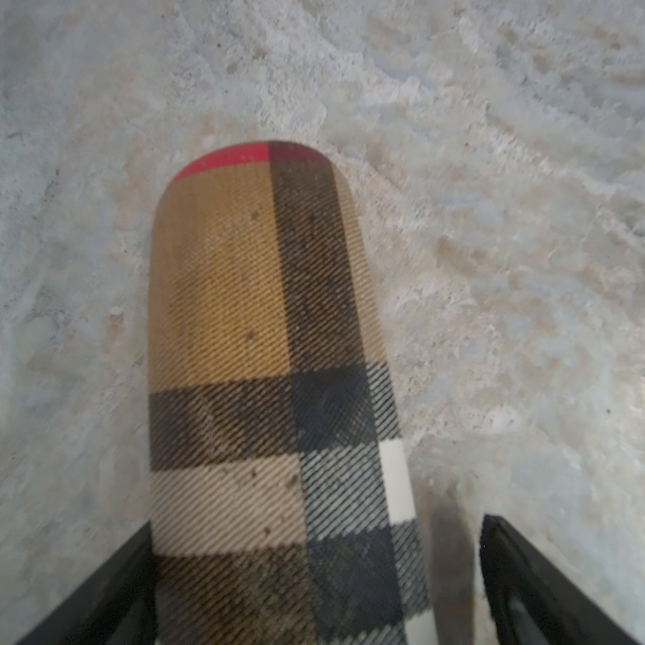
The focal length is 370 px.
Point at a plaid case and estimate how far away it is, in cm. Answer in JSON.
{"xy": [283, 516], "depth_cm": 7.6}
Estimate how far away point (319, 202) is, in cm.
10.4
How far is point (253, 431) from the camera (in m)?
0.081
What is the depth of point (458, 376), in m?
0.117
